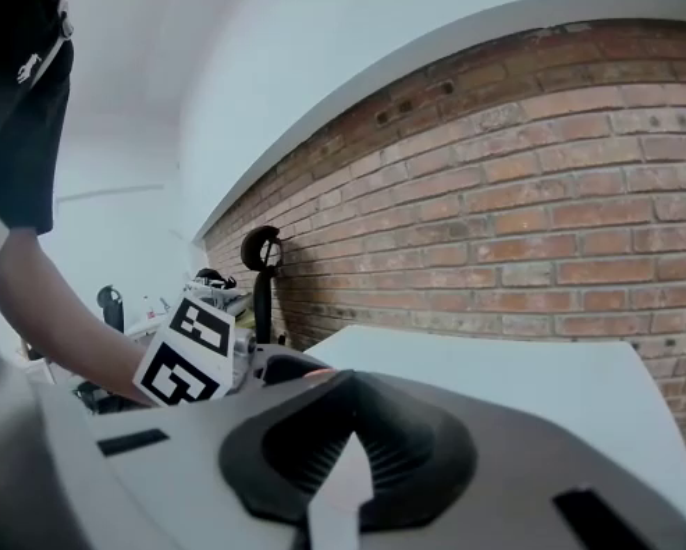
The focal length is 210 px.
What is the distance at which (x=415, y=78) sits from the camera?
0.397m

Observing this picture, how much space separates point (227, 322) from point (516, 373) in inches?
18.26

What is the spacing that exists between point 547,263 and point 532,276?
4.2 centimetres

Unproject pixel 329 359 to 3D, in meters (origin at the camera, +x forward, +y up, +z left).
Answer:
(0.546, -0.228, 0.040)

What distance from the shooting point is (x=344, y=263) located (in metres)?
0.713

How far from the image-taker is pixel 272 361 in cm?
22.9

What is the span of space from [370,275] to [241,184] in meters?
0.774

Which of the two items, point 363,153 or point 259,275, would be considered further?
point 259,275

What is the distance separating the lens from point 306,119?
52.8 cm

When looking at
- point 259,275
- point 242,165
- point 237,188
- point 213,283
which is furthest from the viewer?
point 213,283

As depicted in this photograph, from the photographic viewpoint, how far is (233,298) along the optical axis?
1107 mm

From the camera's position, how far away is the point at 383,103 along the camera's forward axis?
1.565ft

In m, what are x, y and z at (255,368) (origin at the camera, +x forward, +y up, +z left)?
(0.209, -0.099, 0.094)

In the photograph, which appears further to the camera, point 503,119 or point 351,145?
point 351,145

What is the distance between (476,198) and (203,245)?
246.8cm

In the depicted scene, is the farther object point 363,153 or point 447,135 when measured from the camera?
point 363,153

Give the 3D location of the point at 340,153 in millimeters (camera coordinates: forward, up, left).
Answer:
(620, 387, 15)

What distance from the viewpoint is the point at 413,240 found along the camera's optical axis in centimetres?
52.2

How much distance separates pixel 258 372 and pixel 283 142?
70.6cm

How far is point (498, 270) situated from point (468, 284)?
8.0 centimetres

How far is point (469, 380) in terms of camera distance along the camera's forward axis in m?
0.330

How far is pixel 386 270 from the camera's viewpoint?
603mm

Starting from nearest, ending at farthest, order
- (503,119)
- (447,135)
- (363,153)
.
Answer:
(503,119), (447,135), (363,153)
